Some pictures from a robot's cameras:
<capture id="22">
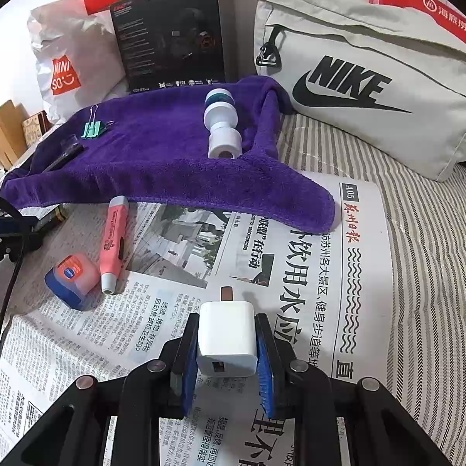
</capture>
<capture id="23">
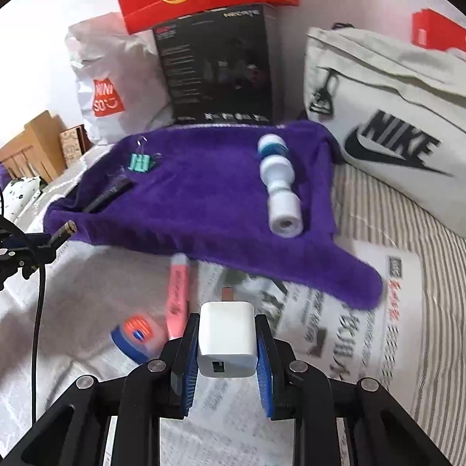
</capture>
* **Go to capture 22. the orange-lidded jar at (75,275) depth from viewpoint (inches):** 5
